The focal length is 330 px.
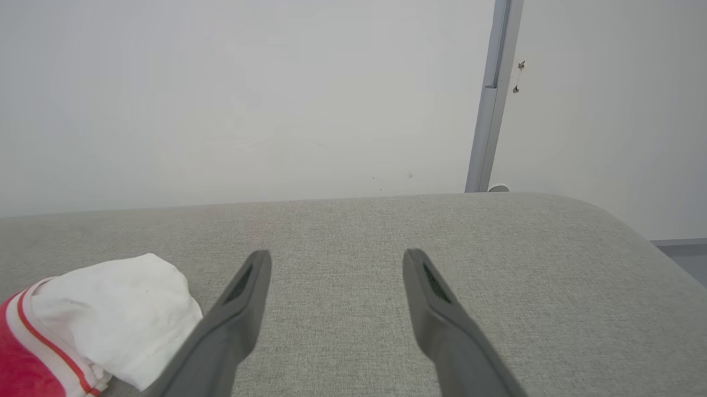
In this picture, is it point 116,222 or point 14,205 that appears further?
point 14,205

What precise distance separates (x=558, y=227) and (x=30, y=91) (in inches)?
30.40

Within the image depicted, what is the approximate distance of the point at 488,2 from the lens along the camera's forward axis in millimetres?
481

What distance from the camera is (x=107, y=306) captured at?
0.20 metres

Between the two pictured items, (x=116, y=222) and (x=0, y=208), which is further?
(x=0, y=208)

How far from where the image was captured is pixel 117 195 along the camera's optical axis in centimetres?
57.6

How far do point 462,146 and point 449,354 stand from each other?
0.56 metres

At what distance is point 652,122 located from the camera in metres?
0.63

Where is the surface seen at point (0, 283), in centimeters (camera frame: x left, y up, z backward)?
(35.0, -8.4, -28.9)

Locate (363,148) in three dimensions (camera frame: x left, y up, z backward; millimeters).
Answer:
(-17, 86, -575)

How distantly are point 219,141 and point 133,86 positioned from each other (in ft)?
0.50

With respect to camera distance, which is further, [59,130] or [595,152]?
[595,152]

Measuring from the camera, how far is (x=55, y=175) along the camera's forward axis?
0.55 metres

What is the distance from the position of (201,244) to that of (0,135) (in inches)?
19.60

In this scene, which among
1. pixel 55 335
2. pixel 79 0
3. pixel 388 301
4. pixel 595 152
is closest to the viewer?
pixel 55 335

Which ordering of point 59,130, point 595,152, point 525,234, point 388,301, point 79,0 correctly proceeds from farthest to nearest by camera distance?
point 595,152 → point 59,130 → point 79,0 → point 525,234 → point 388,301

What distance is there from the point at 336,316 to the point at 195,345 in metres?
0.19

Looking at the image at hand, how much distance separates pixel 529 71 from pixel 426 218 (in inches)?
14.26

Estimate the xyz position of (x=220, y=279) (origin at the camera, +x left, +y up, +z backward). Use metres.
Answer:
(0.120, -0.073, -0.287)

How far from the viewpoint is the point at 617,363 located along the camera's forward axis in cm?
22.3

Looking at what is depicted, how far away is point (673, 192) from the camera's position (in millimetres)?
711

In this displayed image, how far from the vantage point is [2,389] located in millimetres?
158

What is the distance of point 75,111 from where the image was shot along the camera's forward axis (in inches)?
19.57
